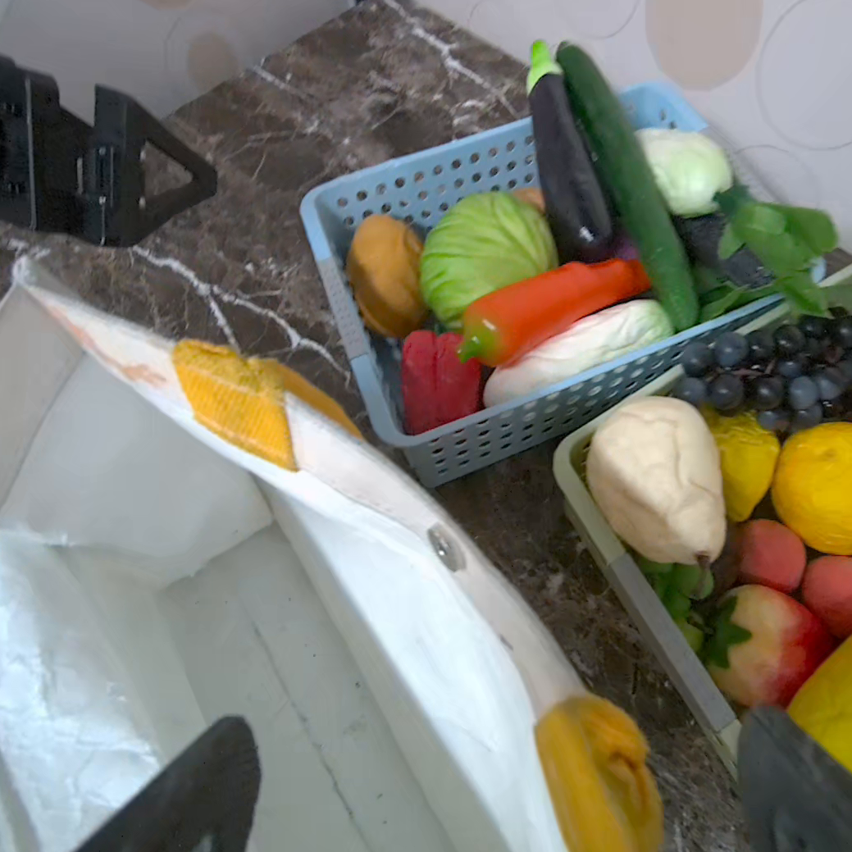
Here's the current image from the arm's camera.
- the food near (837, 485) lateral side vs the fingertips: right
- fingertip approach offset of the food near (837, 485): 0.187 m
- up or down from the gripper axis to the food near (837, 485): down
